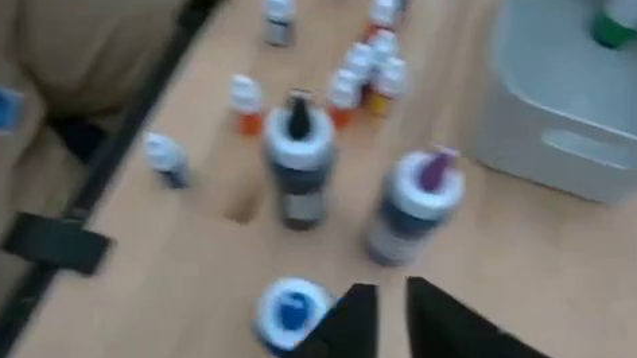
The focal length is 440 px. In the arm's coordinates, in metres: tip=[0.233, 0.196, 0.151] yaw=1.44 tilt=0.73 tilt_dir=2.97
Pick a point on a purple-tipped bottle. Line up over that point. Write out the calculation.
Purple-tipped bottle: pixel (423, 191)
Spot straight below the gripper: (357, 347)
Error right in the image ~ 0.023 m
Error up in the image ~ 0.056 m
Image right, in the arm's axes = (cos(yaw), sin(yaw)) = (cos(1.44), sin(1.44)) = (0.130, 0.991)
Image up, in the arm's axes = (-sin(yaw), cos(yaw)) = (-0.991, 0.130)
Move = error right * image right + error up * image up = 0.023 * (0.130, 0.991) + 0.056 * (-0.991, 0.130) = (-0.053, 0.030) m
Target = tip + move = (0.233, 0.196) + (-0.053, 0.030) = (0.180, 0.226) m
Distance to move = sqrt((-0.053)**2 + 0.030**2) = 0.061 m
Lined up before moving (within 0.02 m)? 0.061 >= 0.02, so no
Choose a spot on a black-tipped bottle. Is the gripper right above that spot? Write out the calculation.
Black-tipped bottle: pixel (300, 144)
Spot straight below the gripper: (357, 347)
Error right in the image ~ -0.030 m
Error up in the image ~ 0.078 m
Image right, in the arm's axes = (cos(yaw), sin(yaw)) = (cos(1.44), sin(1.44)) = (0.130, 0.991)
Image up, in the arm's axes = (-sin(yaw), cos(yaw)) = (-0.991, 0.130)
Move = error right * image right + error up * image up = -0.030 * (0.130, 0.991) + 0.078 * (-0.991, 0.130) = (-0.081, -0.020) m
Target = tip + move = (0.233, 0.196) + (-0.081, -0.020) = (0.152, 0.176) m
Distance to move = sqrt((-0.081)**2 + (-0.020)**2) = 0.083 m
Lined up (within 0.02 m)? 0.083 >= 0.02, so no
